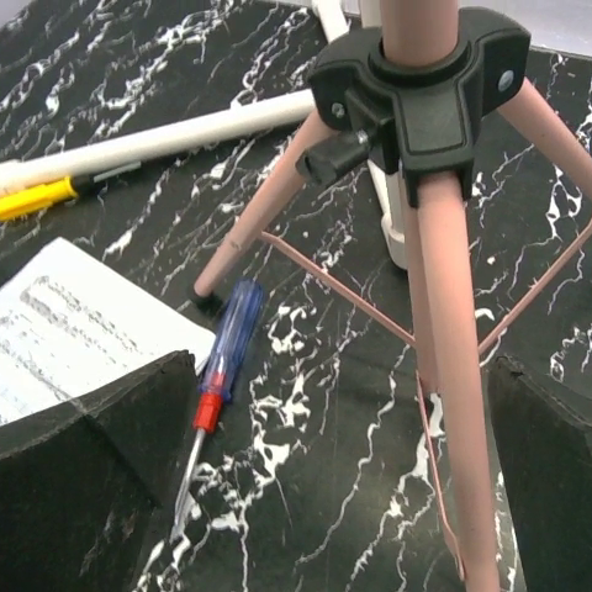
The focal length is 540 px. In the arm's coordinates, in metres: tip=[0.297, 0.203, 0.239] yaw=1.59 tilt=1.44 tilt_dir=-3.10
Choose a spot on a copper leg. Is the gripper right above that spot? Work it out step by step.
Copper leg: pixel (285, 181)
Where the gripper would land: (404, 517)
Offset right in the image ≈ -0.028 m
Offset up in the image ≈ 0.097 m
Image right, in the arm's axes = (cos(yaw), sin(yaw)) = (cos(1.59), sin(1.59)) = (-0.019, 1.000)
Image up, in the arm's axes = (-sin(yaw), cos(yaw)) = (-1.000, -0.019)
Move = offset right × image right + offset up × image up = -0.028 × (-0.019, 1.000) + 0.097 × (-1.000, -0.019) = (-0.096, -0.030) m
Goal = tip + move = (0.297, 0.203) + (-0.096, -0.030) = (0.201, 0.173) m
Length of the move = √((-0.096)² + (-0.030)²) = 0.101 m
Lined up (within 0.02 m)? 0.101 ≥ 0.02, so no
